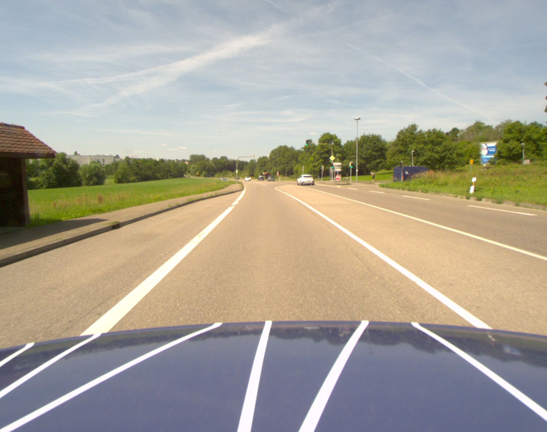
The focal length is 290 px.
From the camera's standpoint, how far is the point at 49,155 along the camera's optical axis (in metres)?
8.48

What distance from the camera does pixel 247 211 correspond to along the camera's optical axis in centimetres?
1362

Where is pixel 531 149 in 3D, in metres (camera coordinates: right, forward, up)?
(45.46, 49.82, 11.87)

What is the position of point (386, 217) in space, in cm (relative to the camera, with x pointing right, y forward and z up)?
(413, 1056, -2)

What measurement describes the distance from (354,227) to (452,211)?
5.30 meters

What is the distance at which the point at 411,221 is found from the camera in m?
9.77

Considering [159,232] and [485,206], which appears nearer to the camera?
[159,232]

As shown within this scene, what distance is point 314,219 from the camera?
1066cm

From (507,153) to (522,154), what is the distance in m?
2.66

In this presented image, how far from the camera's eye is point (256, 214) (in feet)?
40.5

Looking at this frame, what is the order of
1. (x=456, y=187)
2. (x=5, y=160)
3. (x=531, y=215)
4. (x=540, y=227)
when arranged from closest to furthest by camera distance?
1. (x=5, y=160)
2. (x=540, y=227)
3. (x=531, y=215)
4. (x=456, y=187)

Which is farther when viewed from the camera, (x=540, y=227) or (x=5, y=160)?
(x=540, y=227)

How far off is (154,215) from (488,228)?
11763 mm

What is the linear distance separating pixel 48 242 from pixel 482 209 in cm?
1539

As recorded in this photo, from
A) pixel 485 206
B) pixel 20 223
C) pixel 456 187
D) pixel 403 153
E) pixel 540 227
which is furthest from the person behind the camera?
pixel 403 153

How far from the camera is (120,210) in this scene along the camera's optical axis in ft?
46.3

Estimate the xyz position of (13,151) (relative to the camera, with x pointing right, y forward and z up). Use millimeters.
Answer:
(-7027, 7426, 1759)

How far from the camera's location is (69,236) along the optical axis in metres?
7.97

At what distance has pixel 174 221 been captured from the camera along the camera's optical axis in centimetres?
1137

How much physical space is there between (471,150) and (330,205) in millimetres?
75141

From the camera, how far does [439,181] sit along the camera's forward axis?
24.3 metres

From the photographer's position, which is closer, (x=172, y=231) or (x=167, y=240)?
(x=167, y=240)

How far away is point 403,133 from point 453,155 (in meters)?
12.6
